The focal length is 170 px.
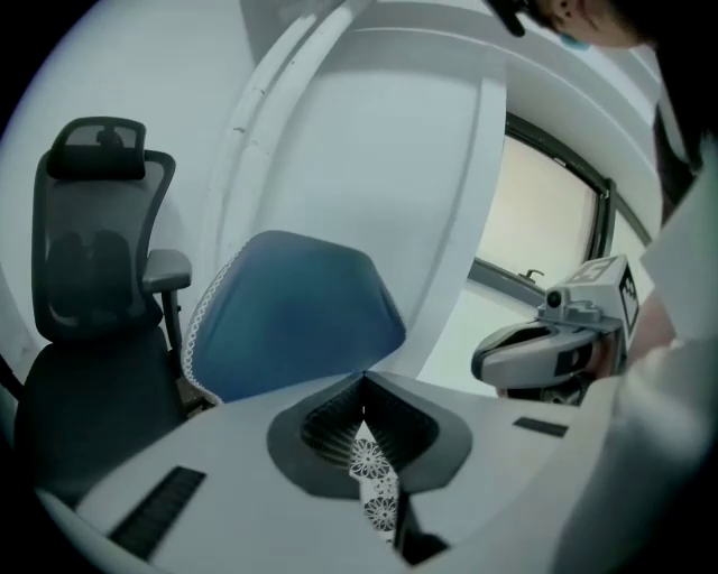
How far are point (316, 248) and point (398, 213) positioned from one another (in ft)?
1.01

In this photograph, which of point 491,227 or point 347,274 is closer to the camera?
point 347,274

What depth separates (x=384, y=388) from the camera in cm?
8.5

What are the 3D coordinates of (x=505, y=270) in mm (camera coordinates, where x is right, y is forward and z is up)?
(697, 662, 75)

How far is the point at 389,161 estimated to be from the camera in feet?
1.54

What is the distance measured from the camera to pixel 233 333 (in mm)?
226

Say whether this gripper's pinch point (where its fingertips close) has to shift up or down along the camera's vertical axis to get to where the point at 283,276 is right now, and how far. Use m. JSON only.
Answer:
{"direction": "up", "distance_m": 0.071}

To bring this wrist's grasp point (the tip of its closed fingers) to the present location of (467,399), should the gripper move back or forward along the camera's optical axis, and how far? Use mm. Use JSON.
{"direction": "back", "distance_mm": 50}

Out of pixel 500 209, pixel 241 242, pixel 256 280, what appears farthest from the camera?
pixel 500 209

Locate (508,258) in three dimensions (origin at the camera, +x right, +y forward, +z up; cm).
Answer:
(75.9, 69.2, 14.3)

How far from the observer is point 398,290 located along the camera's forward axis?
54.1 centimetres

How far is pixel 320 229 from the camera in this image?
57.6 centimetres

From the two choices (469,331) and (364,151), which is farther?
(469,331)

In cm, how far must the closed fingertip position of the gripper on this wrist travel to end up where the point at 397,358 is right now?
52.1

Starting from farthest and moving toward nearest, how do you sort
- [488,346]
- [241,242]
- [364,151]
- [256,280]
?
[364,151] > [241,242] > [256,280] > [488,346]

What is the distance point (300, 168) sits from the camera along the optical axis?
1.820ft

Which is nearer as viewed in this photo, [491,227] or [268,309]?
[268,309]

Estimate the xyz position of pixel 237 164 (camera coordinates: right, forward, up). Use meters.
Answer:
(-0.339, 0.348, 0.340)

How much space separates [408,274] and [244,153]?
0.60 metres

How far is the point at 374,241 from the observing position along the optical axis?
0.53 meters

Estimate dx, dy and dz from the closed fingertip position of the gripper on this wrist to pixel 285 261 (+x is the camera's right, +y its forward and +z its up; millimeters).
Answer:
(-137, 170, 97)

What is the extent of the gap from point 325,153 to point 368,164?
6.90 inches

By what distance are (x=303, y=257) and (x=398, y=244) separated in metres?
0.32

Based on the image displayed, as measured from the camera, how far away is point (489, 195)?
1.268ft

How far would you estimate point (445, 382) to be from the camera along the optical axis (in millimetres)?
888

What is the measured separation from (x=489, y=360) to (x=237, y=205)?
1.876 feet

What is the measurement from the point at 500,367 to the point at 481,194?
0.51 m
